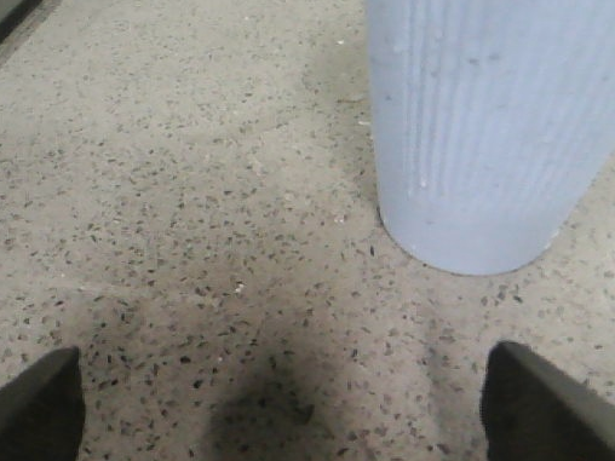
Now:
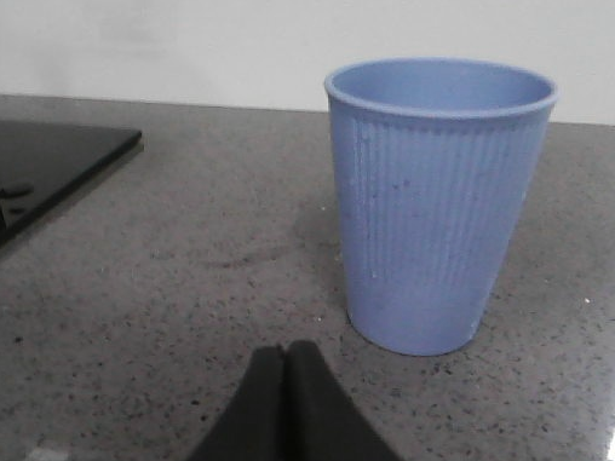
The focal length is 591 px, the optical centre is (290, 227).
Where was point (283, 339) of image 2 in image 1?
[296, 256]
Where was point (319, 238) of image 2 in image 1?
[336, 92]
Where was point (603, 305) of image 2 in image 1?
out of view
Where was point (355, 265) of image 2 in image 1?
[395, 164]
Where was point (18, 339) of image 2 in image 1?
out of view
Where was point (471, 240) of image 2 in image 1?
[585, 139]
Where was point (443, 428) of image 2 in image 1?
hidden
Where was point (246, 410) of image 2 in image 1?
on the gripper
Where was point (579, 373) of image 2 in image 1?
out of view
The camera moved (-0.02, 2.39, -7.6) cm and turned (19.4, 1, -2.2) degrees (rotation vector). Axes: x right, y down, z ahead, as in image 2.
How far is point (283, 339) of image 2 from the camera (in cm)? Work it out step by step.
In image 1: (296, 256)
Lens distortion: small
With the camera's turn undone = (296, 256) rotated by (-19.4, -1, 2.2) degrees = (280, 468)
Disparity in y = 468 - 339 = 129 px
Pixels from centre = 468 - 227 = 241 px
Depth = (focal length · move down - pixels from centre · move ahead) / disparity = (591 · 2.39 - 241 · (-7.6)) / 129 = (1412.49 - (-1831.6)) / 129 = 3244.09 / 129 = 25.1 cm
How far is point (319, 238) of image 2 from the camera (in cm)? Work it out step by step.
In image 1: (336, 92)
Lens distortion: small
With the camera's turn undone = (336, 92) rotated by (-19.4, -1, 2.2) degrees = (326, 296)
Disparity in y = 296 - 238 = 58 px
Pixels from centre = 296 - 227 = 69 px
Depth = (focal length · move down - pixels from centre · move ahead) / disparity = (591 · 2.39 - 69 · (-7.6)) / 58 = (1412.49 - (-524.4)) / 58 = 1936.89 / 58 = 33.4 cm
